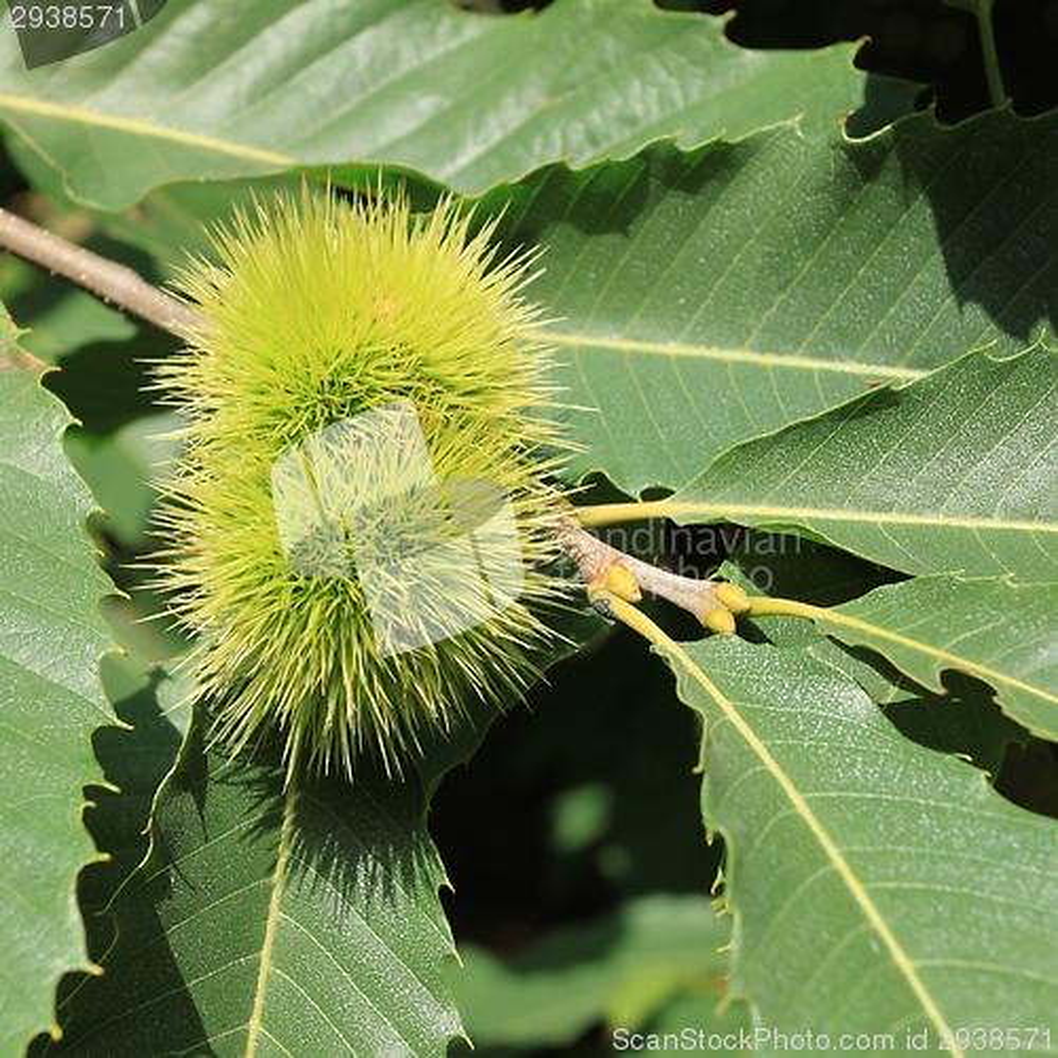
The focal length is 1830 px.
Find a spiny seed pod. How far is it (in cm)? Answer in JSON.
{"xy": [358, 479], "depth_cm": 25.6}
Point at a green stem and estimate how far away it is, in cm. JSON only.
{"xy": [631, 513], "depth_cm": 27.8}
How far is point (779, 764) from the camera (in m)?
0.248
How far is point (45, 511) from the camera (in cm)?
27.3
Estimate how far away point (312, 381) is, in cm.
26.1
